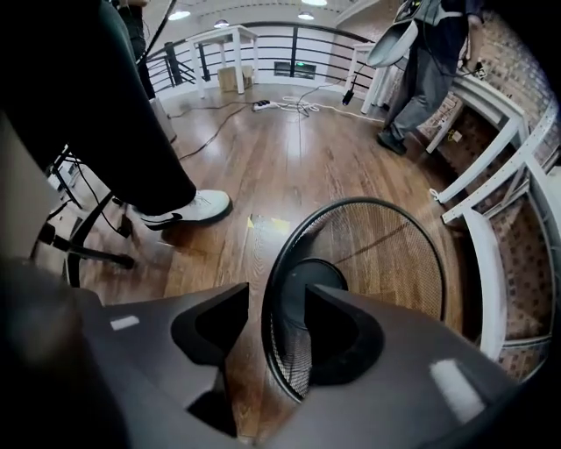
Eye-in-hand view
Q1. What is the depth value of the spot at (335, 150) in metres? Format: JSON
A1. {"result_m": 0.605}

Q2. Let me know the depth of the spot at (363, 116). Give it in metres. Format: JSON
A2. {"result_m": 0.963}

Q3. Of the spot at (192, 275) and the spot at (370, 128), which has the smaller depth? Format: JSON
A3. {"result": "spot at (192, 275)"}

